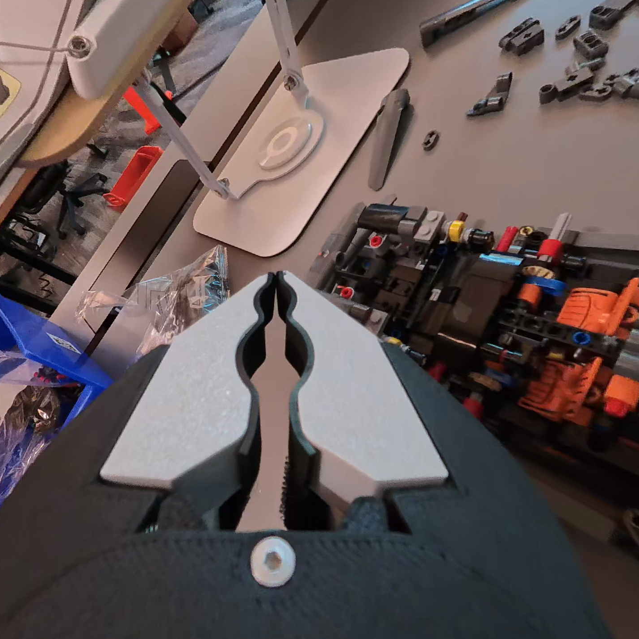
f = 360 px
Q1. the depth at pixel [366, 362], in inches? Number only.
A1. 3.6

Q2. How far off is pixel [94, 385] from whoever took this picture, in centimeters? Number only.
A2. 26.1

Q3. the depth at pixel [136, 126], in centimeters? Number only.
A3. 319.1

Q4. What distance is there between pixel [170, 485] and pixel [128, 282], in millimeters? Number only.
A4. 418

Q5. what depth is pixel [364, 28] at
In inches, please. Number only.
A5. 14.9

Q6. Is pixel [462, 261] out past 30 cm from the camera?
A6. no

